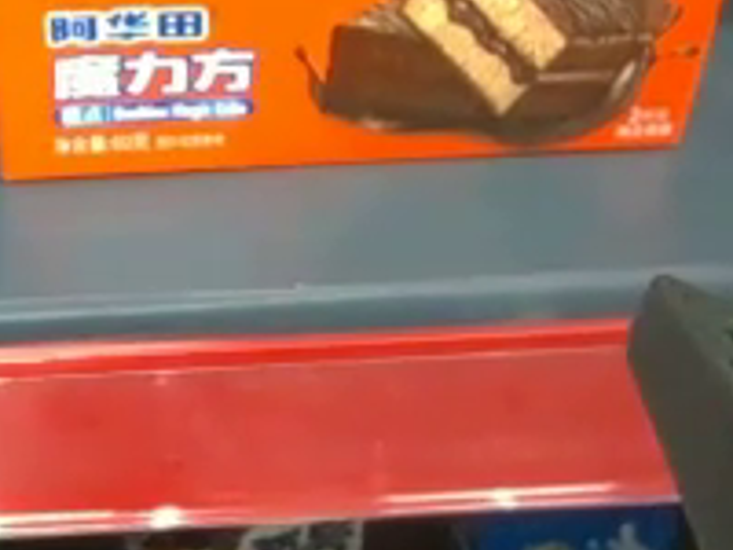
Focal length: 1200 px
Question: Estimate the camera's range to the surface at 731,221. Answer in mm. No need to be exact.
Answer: 290 mm

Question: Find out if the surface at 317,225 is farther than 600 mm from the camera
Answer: no

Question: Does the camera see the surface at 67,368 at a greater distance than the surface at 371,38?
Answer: no

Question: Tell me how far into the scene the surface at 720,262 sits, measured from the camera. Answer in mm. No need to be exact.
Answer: 279 mm

